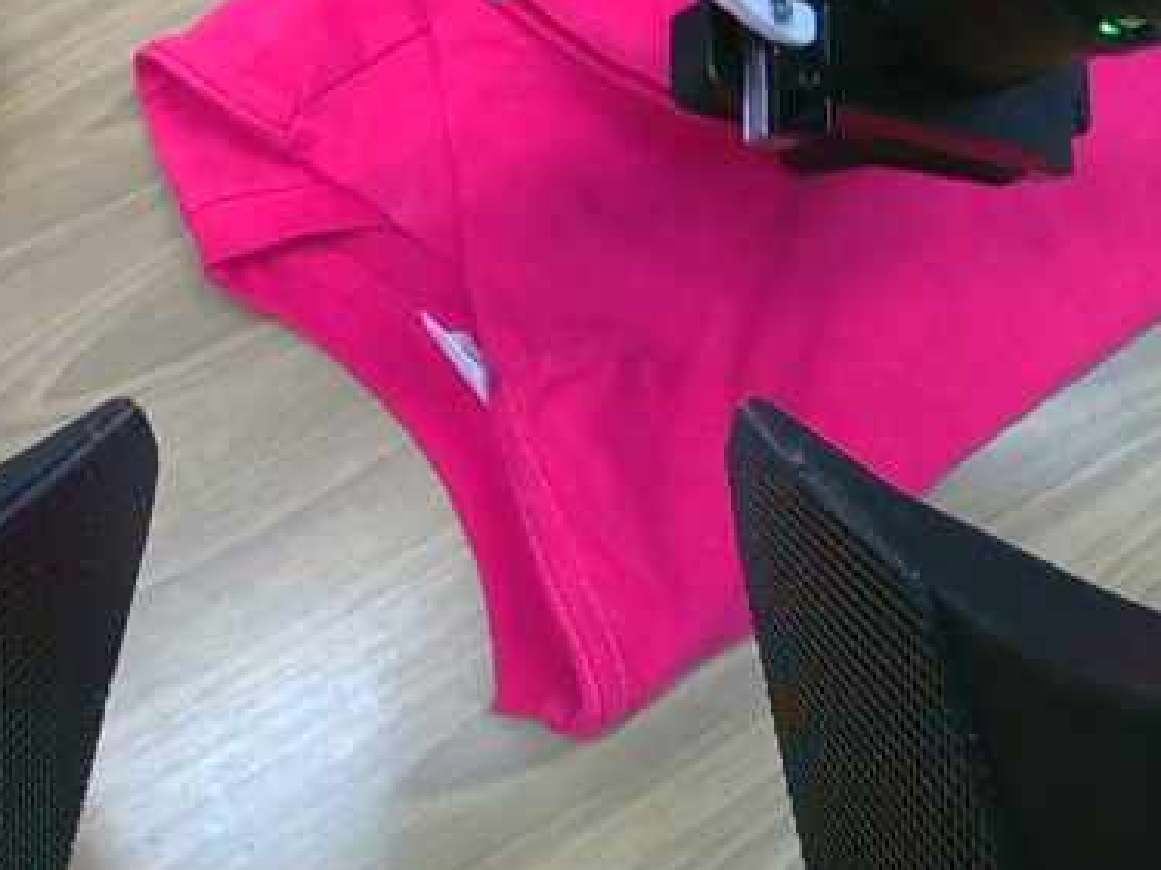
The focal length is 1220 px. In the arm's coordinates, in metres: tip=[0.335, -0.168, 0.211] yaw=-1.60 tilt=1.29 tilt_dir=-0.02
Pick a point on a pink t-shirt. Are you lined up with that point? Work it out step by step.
Pink t-shirt: at (459, 184)
Where the gripper would land if lowered vertically: (480, 640)
Offset right in the image: about -0.006 m
Offset up in the image: about 0.132 m
Image right, in the arm's axes = (cos(yaw), sin(yaw)) = (cos(-1.60), sin(-1.60)) = (-0.029, -1.000)
Image up, in the arm's axes = (-sin(yaw), cos(yaw)) = (1.000, -0.029)
Move = offset right * image right + offset up * image up = -0.006 * (-0.029, -1.000) + 0.132 * (1.000, -0.029) = (0.132, 0.002) m
Target = tip + move = (0.335, -0.168) + (0.132, 0.002) = (0.467, -0.166) m
Distance to move = sqrt(0.132^2 + 0.002^2) = 0.132 m
Lined up (within 0.02 m)? 0.132 >= 0.02, so no
